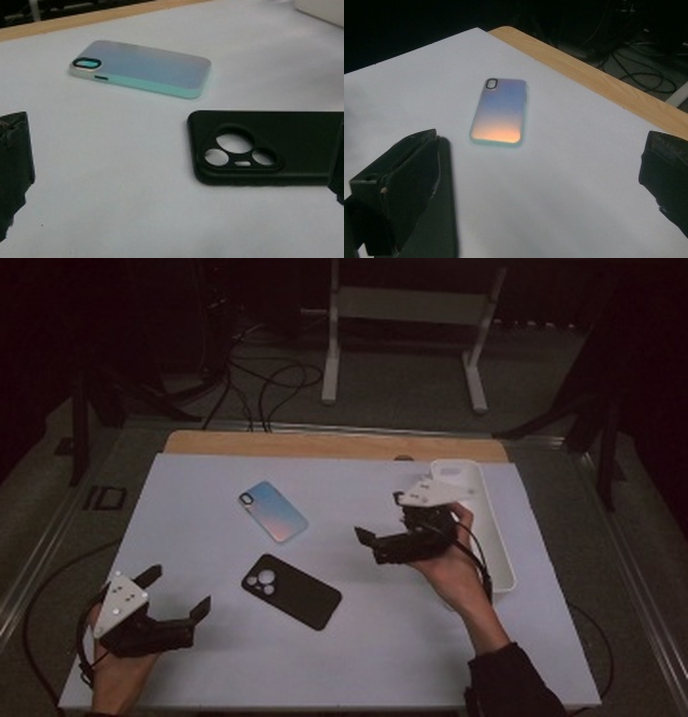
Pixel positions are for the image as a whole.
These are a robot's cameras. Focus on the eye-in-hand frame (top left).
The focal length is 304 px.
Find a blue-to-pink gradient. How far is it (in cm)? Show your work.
Location: (144, 69)
Edges: (80, 55), (207, 80)
Apparent span = √((207 − 80)² + (80 − 55)²) = 129 px
Physical span ≈ 14.5 cm
Distance = focal length × physical span / apparent span = 304 × 14.5 / 129 = 34.2 cm
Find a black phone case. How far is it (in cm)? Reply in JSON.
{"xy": [268, 147], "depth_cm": 23.0}
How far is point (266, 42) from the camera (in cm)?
39.9
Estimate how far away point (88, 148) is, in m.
0.243
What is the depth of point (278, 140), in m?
0.238
